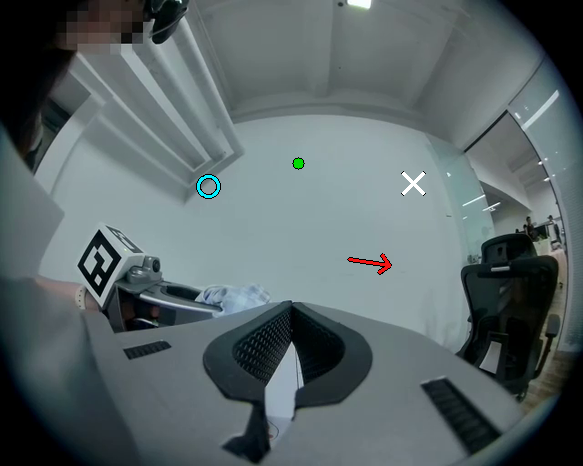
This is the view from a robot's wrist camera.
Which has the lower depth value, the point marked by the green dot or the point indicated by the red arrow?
Looking at the point marked by the green dot and the point indicated by the red arrow, the camera sits closer to the point indicated by the red arrow.

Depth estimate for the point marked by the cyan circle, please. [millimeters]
The camera is separated from the point marked by the cyan circle by 1014 mm.

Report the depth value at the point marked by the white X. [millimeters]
As far as I can tell, the point marked by the white X is 899 mm from the camera.

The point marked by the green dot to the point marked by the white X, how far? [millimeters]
Straight-line distance, the point marked by the green dot to the point marked by the white X: 990 mm.

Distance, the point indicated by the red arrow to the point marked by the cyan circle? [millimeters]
The distance from the point indicated by the red arrow to the point marked by the cyan circle is 1490 mm.

